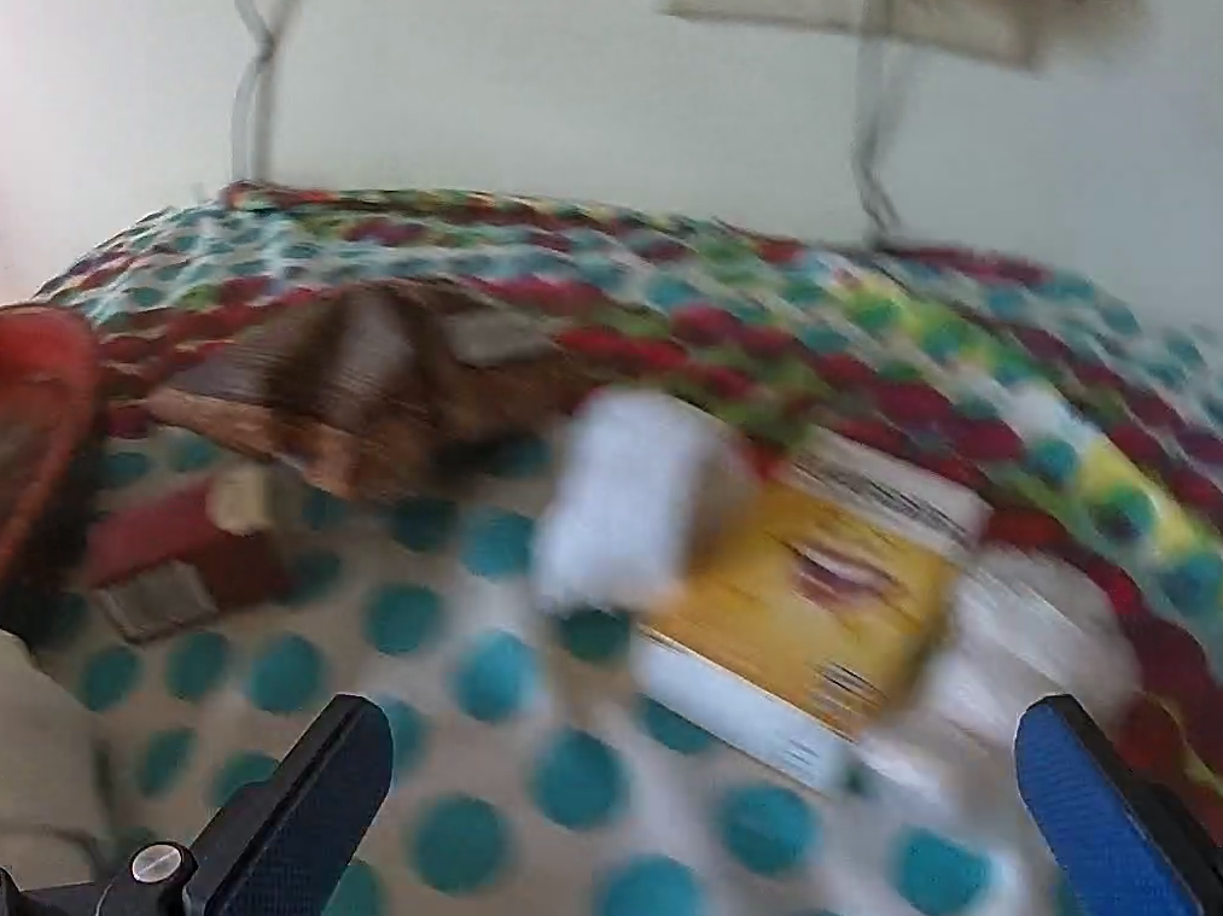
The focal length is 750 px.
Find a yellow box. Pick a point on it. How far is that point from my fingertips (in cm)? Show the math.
Where the fingertips would meet: pixel (711, 693), depth ≈ 12.9 cm
Yellow box: pixel (805, 620), depth ≈ 15.9 cm
Ahead = object depth − fingertip depth = 15.9 − 12.9 = 3.0 cm
Right of the fingertips ≈ 2.1 cm
Down from the fingertips ≈ -0.8 cm
Straight-line distance = √(ahead² + right² + down²) = √(3.0² + 2.1² + (-0.8)²) = 3.7 cm
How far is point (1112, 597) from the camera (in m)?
0.203
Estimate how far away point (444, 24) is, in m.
0.322
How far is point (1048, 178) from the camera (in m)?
0.317
